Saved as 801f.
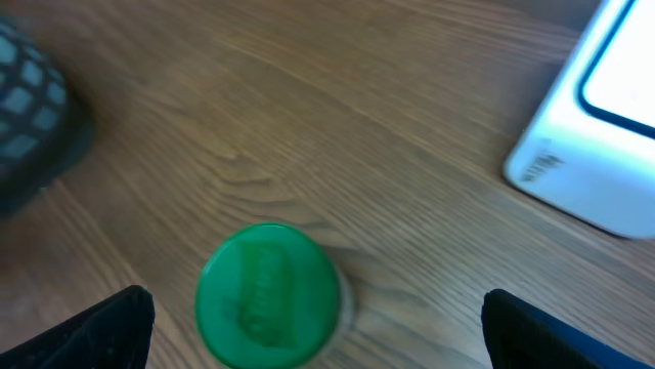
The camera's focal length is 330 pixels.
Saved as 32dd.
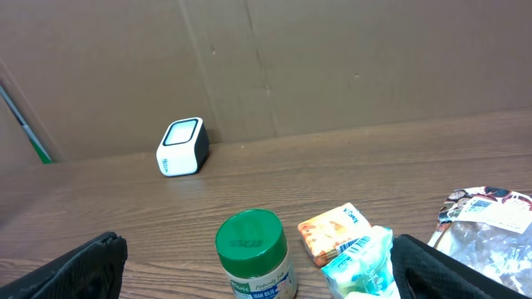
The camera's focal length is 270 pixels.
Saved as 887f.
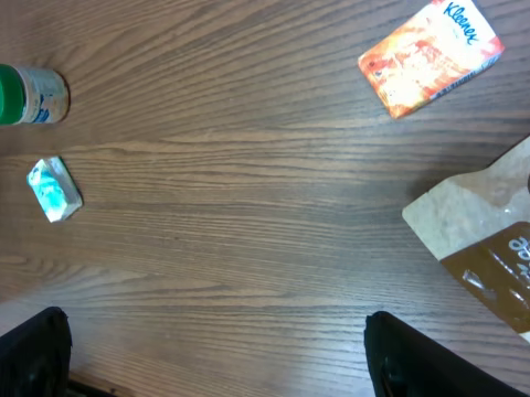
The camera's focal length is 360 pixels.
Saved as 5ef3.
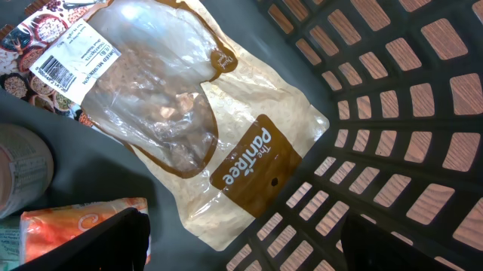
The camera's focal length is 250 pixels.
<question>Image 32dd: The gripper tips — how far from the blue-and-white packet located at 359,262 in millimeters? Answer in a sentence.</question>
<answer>From the fingertips, the distance to the blue-and-white packet located at 359,262 comes to 180 millimetres.</answer>
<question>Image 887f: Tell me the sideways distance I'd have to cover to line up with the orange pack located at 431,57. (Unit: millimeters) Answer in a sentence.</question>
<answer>The off-center distance of the orange pack located at 431,57 from the gripper centerline is 135 millimetres right.</answer>
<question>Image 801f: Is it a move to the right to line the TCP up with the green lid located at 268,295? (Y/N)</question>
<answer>N</answer>
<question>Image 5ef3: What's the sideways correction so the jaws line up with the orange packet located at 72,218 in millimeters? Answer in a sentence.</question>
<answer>Measured sideways from the fingers, the position of the orange packet located at 72,218 is 110 millimetres left.</answer>
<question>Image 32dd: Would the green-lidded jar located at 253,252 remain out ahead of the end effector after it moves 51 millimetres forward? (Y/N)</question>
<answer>Y</answer>
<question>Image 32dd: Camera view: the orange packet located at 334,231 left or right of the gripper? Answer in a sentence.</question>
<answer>To center on the orange packet located at 334,231, the arm must translate right.</answer>
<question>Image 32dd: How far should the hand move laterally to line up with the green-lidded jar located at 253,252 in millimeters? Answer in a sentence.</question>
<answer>The off-center distance of the green-lidded jar located at 253,252 from the gripper centerline is 9 millimetres left.</answer>
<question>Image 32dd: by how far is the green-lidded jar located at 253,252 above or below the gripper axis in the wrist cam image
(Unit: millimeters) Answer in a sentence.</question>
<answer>Seen from the wrist camera, the green-lidded jar located at 253,252 sits off the gripper axis vertically, at 106 millimetres down.</answer>
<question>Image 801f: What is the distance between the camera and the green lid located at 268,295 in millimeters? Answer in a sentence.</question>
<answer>The camera is separated from the green lid located at 268,295 by 146 millimetres.</answer>
